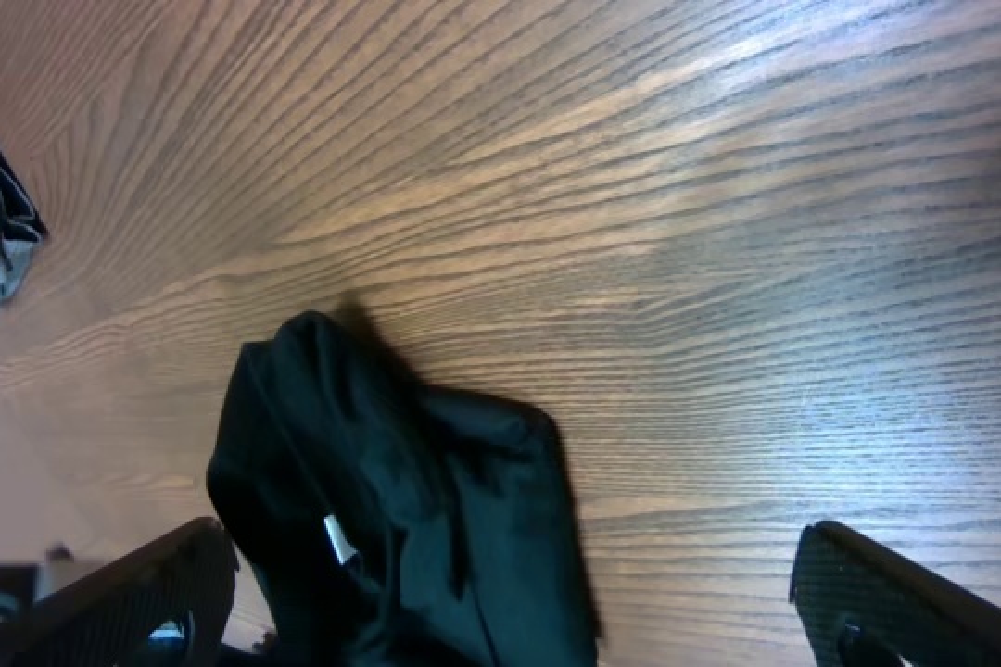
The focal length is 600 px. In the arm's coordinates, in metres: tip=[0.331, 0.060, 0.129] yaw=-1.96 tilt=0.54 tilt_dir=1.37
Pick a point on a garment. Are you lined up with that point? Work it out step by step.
Garment: at (414, 460)
Spot straight below the gripper: (731, 255)
Gap right in the image ~ -0.116 m
Gap up in the image ~ -0.113 m
Image right, in the arm's axes = (cos(yaw), sin(yaw)) = (cos(-1.96), sin(-1.96)) = (-0.379, -0.925)
Image up, in the arm's axes = (-sin(yaw), cos(yaw)) = (0.925, -0.379)
Move = gap right * image right + gap up * image up = -0.116 * (-0.379, -0.925) + (-0.113) * (0.925, -0.379) = (-0.061, 0.150) m
Goal = tip + move = (0.331, 0.060) + (-0.061, 0.150) = (0.270, 0.210) m
Length of the move = sqrt((-0.061)**2 + 0.150**2) = 0.162 m
Lined up (within 0.02 m)? 0.162 >= 0.02, so no
